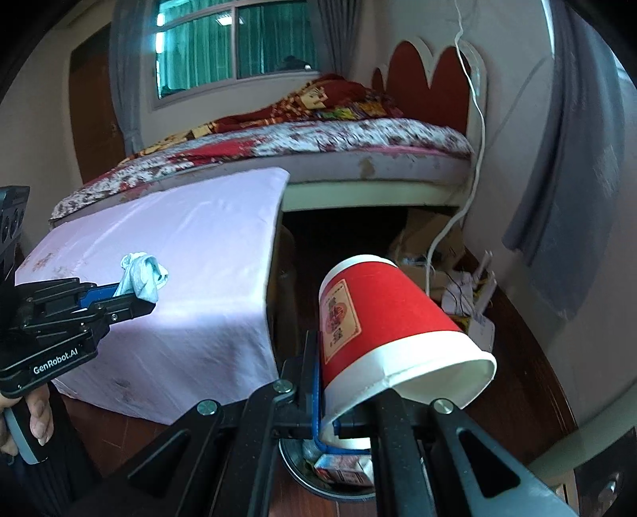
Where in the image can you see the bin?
(303,473)

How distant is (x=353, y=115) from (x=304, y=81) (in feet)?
2.98

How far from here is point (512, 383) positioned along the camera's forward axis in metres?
0.53

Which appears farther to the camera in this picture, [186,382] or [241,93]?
[241,93]

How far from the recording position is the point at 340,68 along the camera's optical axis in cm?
150.4

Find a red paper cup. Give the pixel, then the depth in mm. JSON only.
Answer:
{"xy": [382, 318], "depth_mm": 86}

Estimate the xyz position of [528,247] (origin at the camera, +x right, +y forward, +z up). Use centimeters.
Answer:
(53.9, 46.2, 7.2)

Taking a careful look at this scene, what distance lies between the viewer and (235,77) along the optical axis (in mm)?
1535

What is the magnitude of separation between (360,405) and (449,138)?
92.6 centimetres

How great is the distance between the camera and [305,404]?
0.228 feet

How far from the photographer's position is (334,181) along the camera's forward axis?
2.511 ft

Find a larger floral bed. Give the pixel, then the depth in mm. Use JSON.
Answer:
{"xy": [319, 143], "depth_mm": 682}

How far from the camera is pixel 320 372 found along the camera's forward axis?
0.09 meters

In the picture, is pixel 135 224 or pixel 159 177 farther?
pixel 159 177

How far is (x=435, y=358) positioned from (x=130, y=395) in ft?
1.92

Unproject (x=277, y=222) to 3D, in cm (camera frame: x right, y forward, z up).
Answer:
(-7.2, 39.9, 8.7)

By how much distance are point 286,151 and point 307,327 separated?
1.829ft

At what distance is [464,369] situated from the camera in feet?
0.30

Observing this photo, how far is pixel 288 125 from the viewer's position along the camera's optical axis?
109.3cm
